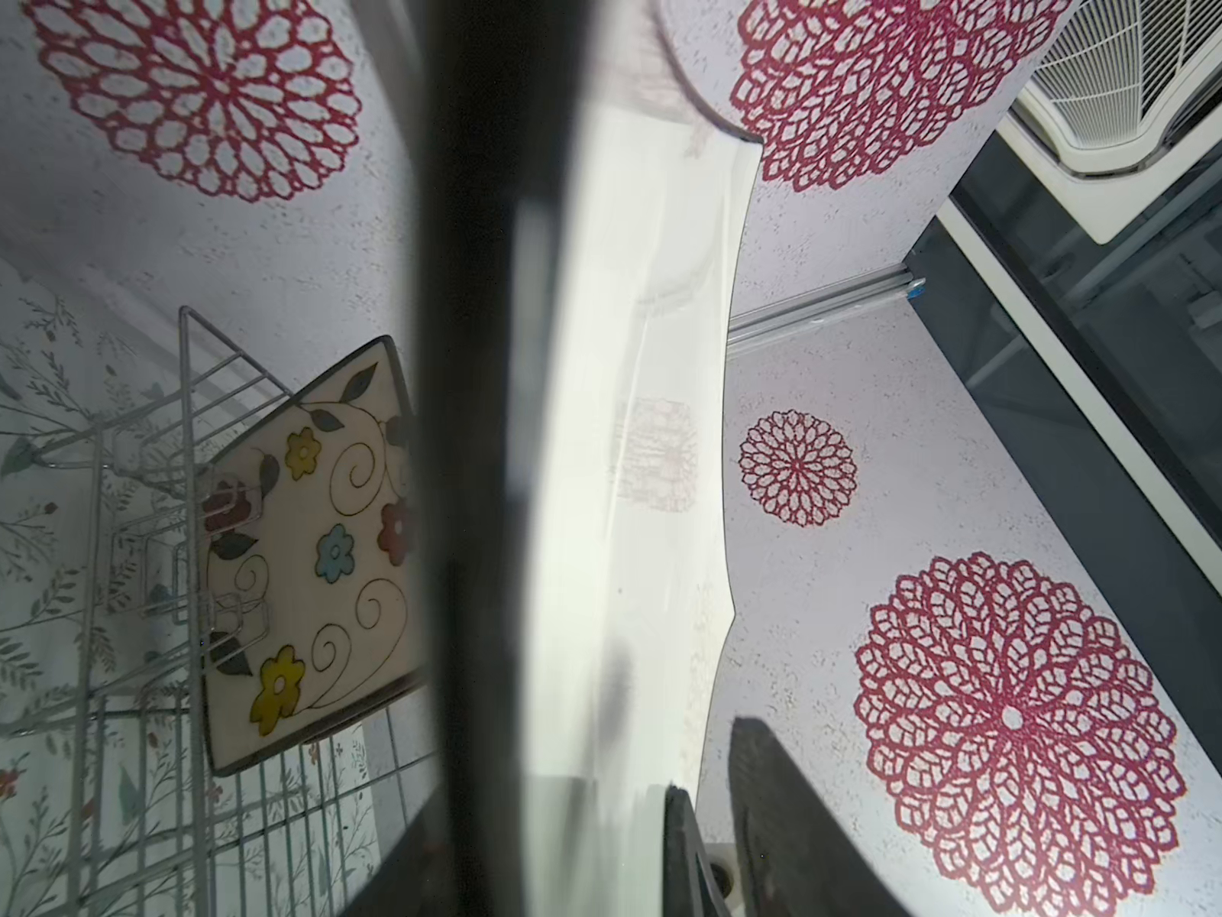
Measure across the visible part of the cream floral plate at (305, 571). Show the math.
Real size: about 21.9 cm
Opposite edges: (298, 394), (317, 738)
Apparent size = sqrt((317 - 298)^2 + (738 - 394)^2) = 345 px
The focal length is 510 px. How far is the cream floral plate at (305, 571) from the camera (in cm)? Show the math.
Distance from the camera = focal length * real size / apparent size = 510 * 21.9 / 345 = 32.4 cm
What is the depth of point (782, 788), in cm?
7.4
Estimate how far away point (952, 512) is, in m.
0.73
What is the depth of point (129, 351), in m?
0.42
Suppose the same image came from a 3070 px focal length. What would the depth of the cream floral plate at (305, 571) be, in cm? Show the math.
Distance from the camera = focal length * real size / apparent size = 3070 * 21.9 / 345 = 194.9 cm
